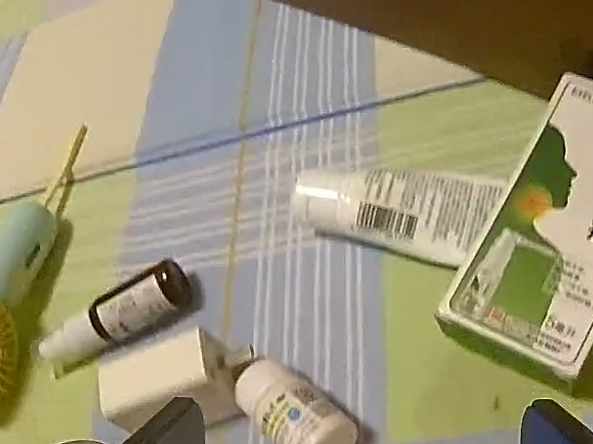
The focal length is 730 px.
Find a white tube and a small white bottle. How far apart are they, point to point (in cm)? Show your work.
White tube: pixel (383, 212), depth ≈ 30.6 cm
Small white bottle: pixel (296, 414), depth ≈ 26.3 cm
Offset in the image plane ≈ 8.2 cm
Depth offset = 30.6 - 26.3 = 4.3 cm
Distance = √(offset in the image plane² + depth offset²) = √(8.2² + 4.3²) = 9.3 cm
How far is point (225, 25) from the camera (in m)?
0.440
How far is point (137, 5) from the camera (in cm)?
48.6
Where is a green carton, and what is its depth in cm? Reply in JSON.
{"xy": [566, 227], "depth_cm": 25.6}
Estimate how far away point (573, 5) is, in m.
0.259
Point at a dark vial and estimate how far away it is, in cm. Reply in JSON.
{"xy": [121, 311], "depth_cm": 32.6}
